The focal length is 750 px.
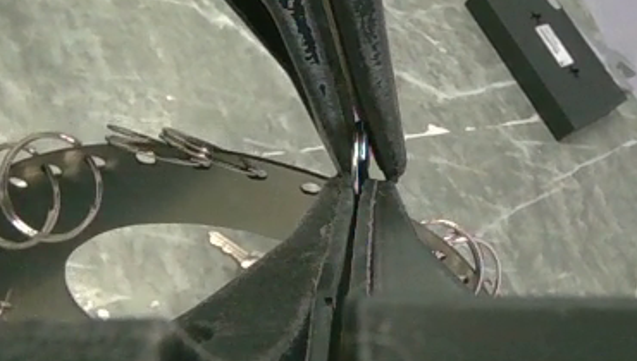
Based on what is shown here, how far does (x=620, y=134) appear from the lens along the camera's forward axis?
2.335 ft

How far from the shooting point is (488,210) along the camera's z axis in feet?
1.941

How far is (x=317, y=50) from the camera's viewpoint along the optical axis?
13.3 cm

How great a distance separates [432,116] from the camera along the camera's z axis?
2.002 feet

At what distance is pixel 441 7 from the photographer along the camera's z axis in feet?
2.217

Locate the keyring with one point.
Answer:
(166,186)

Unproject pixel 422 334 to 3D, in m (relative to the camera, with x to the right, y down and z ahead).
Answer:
(0.005, 0.007, 0.034)

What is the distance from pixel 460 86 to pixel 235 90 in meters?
0.211

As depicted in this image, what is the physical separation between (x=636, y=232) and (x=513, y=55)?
196mm

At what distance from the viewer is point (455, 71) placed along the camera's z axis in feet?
2.119

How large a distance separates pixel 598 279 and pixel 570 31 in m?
0.249

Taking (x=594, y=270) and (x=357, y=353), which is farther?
(x=594, y=270)

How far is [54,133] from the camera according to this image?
45.8cm

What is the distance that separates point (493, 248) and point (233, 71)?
0.782ft

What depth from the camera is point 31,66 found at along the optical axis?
47.6cm

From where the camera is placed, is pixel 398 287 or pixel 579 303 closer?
pixel 579 303

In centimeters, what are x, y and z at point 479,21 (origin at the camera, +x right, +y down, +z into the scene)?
(15.3, -15.1, 68.6)
